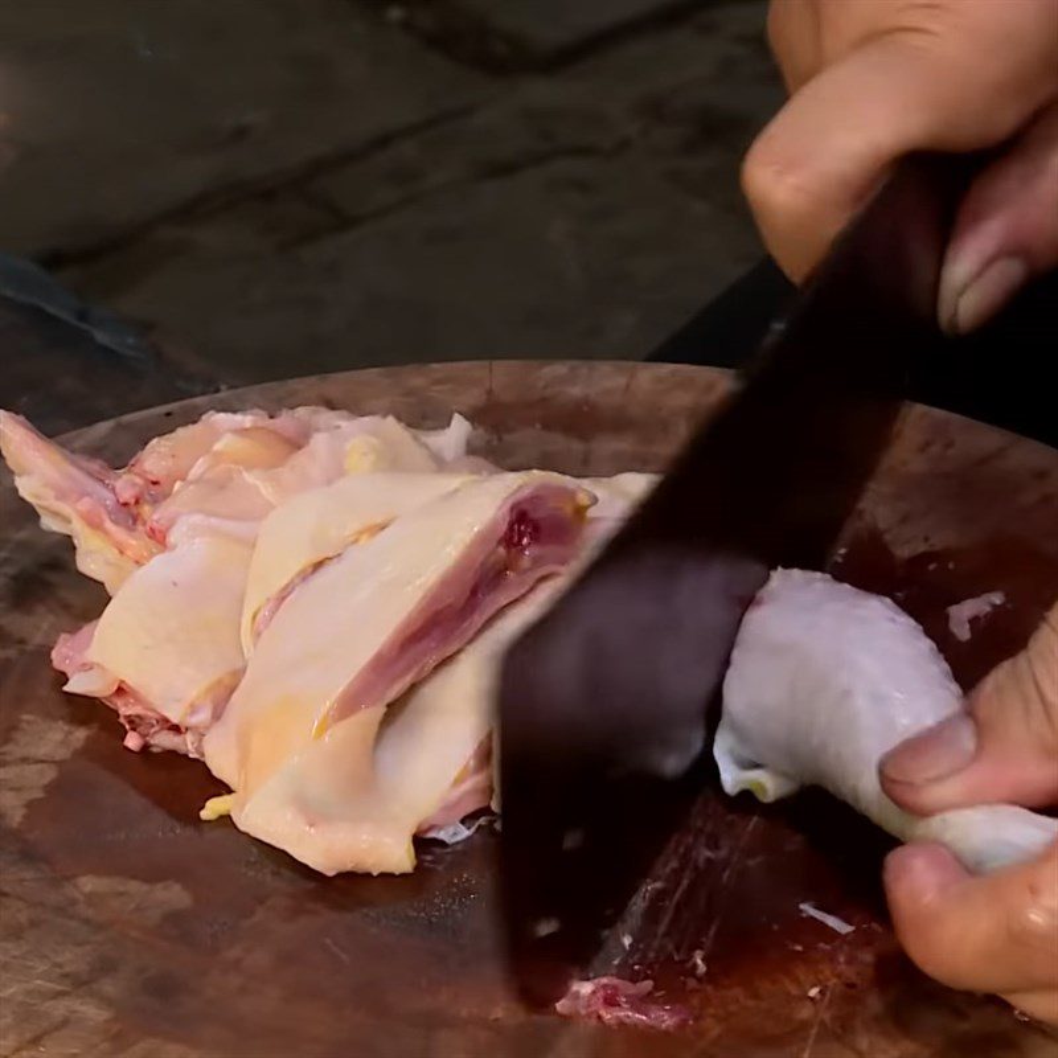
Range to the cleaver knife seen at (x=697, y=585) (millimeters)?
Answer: ~479 mm
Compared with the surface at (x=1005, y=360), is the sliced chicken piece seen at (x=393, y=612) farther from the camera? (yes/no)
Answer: no
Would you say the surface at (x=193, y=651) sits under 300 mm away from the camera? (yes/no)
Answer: no
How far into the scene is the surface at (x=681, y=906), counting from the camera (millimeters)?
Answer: ~475 mm
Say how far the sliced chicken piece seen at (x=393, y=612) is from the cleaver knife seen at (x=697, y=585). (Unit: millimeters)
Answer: ~58 mm
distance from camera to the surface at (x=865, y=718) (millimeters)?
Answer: ~475 mm
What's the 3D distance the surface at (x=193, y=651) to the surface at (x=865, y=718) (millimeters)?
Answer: ~134 mm
